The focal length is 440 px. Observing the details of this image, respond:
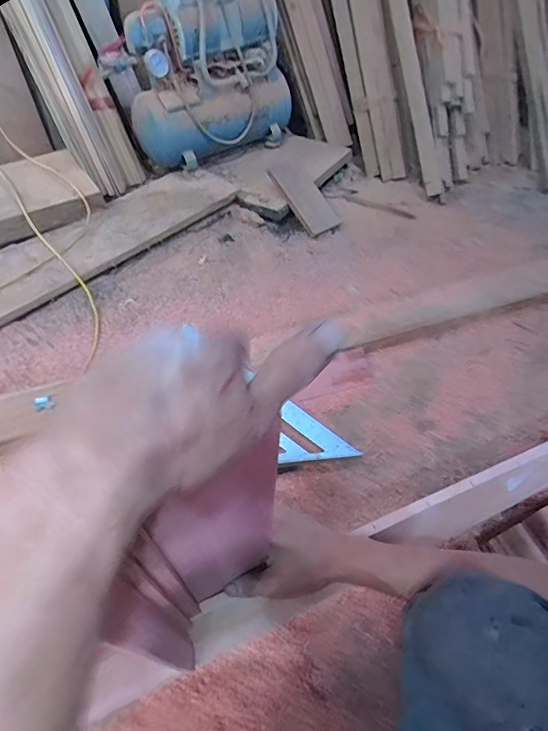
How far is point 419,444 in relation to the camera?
2.594ft

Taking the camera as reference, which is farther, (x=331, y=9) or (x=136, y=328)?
(x=331, y=9)

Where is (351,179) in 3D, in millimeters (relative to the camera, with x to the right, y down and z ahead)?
(239, -566, 1340)

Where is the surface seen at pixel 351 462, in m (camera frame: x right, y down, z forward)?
(0.138, 0.171, 0.764)

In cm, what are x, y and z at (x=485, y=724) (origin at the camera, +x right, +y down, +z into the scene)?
(12.5, 21.2, 24.7)

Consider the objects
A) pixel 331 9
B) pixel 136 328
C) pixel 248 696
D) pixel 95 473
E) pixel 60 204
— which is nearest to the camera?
pixel 95 473

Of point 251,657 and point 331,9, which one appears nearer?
point 251,657

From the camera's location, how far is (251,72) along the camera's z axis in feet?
3.971

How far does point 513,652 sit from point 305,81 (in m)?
1.468

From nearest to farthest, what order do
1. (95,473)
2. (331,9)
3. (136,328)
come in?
(95,473), (136,328), (331,9)

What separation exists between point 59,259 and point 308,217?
640mm

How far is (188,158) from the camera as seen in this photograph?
4.089 feet

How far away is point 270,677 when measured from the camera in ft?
1.886

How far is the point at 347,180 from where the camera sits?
133.3 centimetres

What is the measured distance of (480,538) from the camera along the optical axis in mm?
706

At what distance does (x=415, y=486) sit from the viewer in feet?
2.417

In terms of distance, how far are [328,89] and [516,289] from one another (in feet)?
2.640

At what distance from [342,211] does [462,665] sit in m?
1.152

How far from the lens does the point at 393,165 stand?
1.337 meters

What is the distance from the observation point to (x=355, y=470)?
75.7 centimetres

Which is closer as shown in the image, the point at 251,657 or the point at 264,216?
the point at 251,657

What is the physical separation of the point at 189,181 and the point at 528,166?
1.062 m

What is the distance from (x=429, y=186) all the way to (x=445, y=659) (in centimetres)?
129.9
